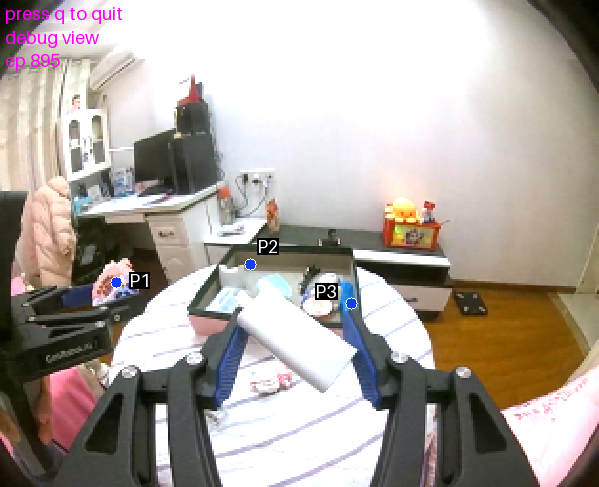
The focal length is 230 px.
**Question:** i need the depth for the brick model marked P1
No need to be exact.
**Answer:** 15cm.

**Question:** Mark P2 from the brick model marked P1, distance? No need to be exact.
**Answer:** 41cm.

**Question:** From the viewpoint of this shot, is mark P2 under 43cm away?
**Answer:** No.

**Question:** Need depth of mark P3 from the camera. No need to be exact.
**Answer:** 40cm.

